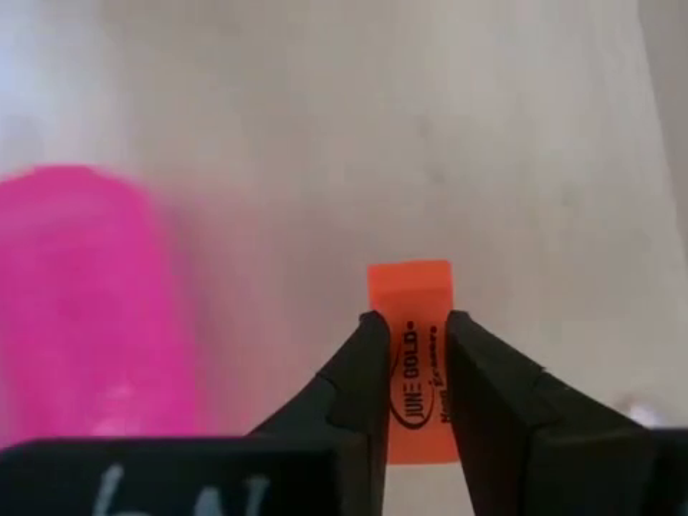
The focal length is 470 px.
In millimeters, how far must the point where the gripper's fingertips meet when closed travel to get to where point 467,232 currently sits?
64

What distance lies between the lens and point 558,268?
15.3cm

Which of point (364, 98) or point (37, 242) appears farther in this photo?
point (37, 242)

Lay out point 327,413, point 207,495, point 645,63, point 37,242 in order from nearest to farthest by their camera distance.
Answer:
point 207,495, point 327,413, point 645,63, point 37,242

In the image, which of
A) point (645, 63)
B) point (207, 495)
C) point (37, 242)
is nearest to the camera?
point (207, 495)

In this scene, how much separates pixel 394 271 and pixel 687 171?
4.30 inches

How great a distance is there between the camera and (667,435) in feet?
0.12

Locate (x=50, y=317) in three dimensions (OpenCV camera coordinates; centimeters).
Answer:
(-12.7, 2.6, 21.1)

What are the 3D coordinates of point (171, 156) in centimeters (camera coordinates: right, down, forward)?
(-6.8, -4.0, 19.1)

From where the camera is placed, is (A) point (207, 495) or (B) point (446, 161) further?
(B) point (446, 161)

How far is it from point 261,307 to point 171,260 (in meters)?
0.04

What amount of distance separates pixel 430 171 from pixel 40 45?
6.72 inches

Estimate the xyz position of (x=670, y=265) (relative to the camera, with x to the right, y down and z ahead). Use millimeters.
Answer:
(107, 3, 143)

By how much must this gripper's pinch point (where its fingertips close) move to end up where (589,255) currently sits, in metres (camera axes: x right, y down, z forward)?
(0.064, -0.020, 0.042)

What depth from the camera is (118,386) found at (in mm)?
204

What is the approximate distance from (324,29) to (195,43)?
52 mm

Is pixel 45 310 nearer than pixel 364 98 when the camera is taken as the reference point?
No

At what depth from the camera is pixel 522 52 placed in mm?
149

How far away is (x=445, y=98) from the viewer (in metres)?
0.16

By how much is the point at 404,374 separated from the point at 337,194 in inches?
3.47

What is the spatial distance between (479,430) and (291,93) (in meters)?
0.14

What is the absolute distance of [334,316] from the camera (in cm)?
17.8

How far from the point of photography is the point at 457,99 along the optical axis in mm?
157

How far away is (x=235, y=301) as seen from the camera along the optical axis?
0.624ft

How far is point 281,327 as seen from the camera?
0.18m

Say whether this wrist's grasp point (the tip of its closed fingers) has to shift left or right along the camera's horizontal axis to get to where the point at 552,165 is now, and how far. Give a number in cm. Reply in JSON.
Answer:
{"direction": "right", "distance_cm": 5.1}

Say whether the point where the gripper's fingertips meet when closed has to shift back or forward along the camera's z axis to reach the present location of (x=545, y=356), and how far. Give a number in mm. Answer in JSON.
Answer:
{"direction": "forward", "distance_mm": 50}
